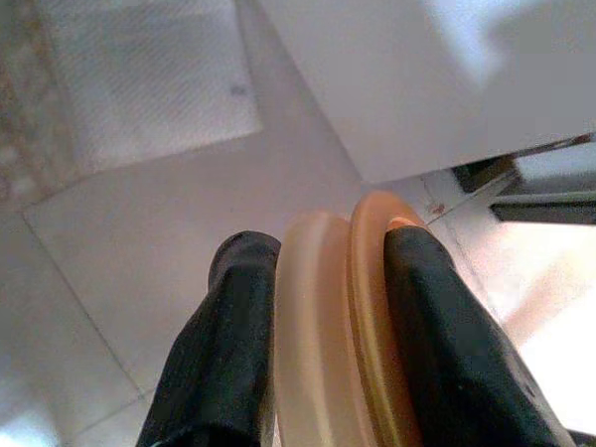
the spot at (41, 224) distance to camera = 0.621 metres
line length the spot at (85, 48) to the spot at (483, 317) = 0.701 metres
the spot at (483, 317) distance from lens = 0.065 metres
